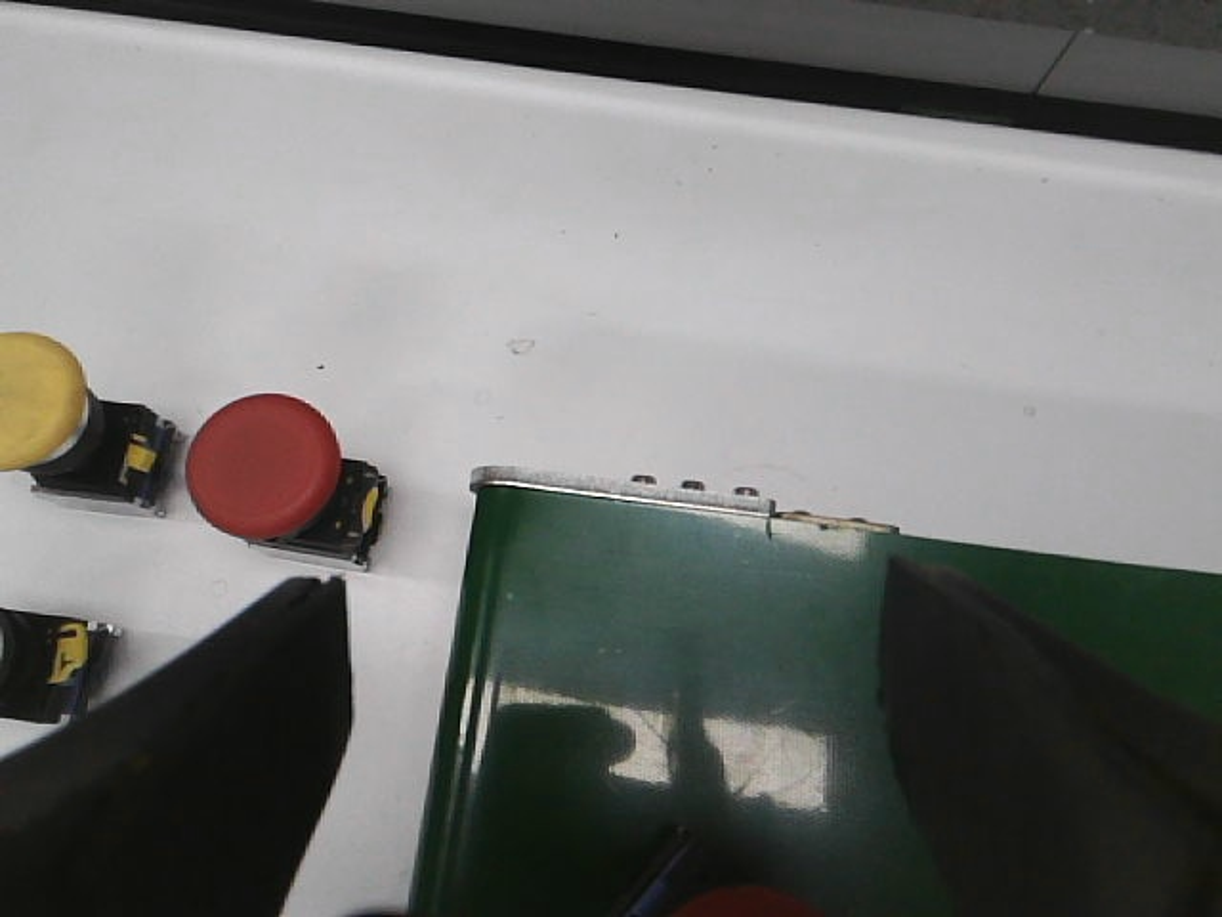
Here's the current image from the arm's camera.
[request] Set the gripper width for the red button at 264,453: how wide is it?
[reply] approx. 0.038 m
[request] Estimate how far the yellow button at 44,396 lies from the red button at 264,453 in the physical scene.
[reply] approx. 0.059 m
